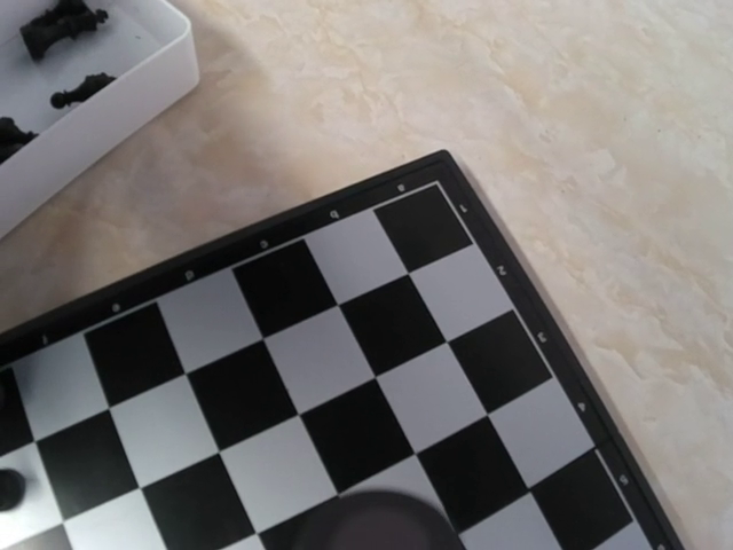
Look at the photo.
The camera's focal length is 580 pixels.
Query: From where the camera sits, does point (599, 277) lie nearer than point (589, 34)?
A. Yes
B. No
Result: A.
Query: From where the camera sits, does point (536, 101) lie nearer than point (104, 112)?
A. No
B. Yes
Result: A.
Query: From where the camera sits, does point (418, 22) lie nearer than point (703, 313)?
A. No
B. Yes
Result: A.
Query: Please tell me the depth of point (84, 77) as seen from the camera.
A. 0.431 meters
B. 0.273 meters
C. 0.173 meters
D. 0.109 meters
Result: B.
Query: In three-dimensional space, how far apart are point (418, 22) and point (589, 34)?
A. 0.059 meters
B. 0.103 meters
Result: B.
